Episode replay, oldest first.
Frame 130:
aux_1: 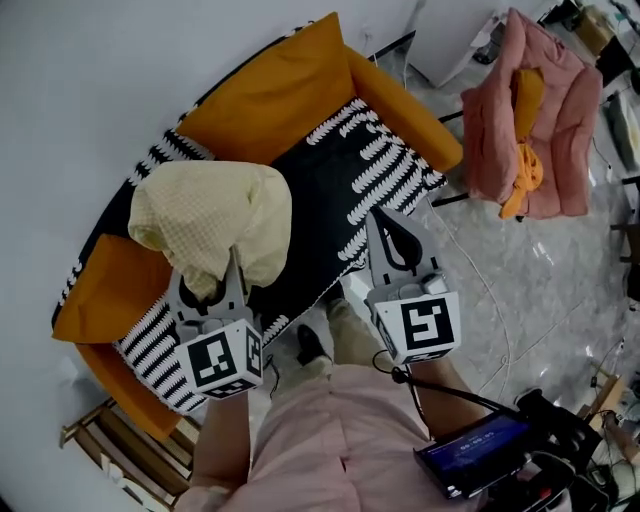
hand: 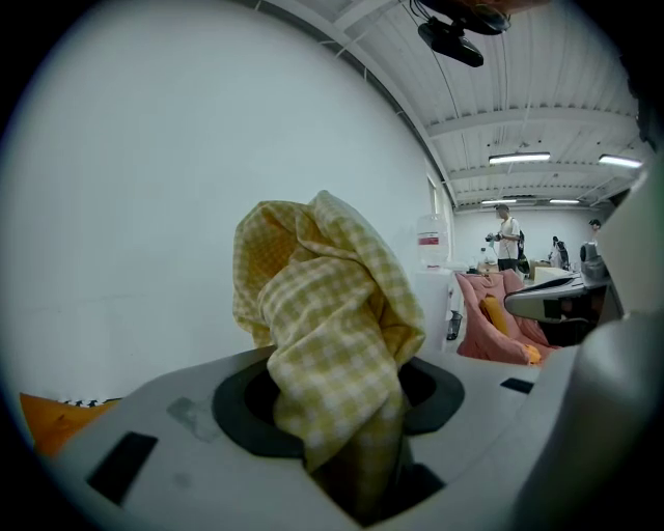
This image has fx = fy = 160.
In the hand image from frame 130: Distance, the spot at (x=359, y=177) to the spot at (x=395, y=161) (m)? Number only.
0.667
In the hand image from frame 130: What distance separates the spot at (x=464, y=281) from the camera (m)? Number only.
0.814
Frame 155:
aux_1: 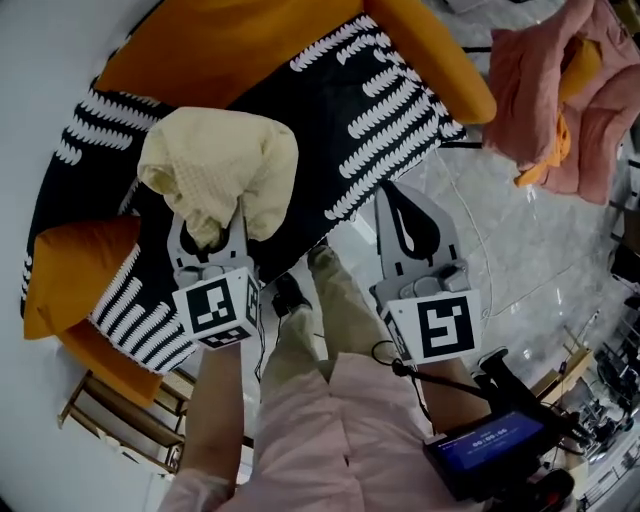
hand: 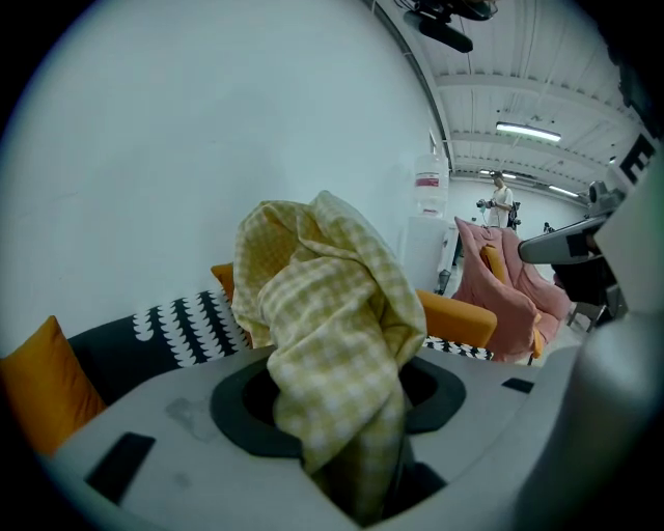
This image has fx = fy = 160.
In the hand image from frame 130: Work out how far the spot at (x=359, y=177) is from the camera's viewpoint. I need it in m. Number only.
0.817
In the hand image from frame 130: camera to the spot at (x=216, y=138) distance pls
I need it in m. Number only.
0.337
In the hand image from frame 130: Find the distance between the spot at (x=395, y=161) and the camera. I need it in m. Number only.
1.171
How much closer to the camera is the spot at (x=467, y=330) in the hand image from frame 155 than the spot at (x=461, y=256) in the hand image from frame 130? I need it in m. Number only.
4.174
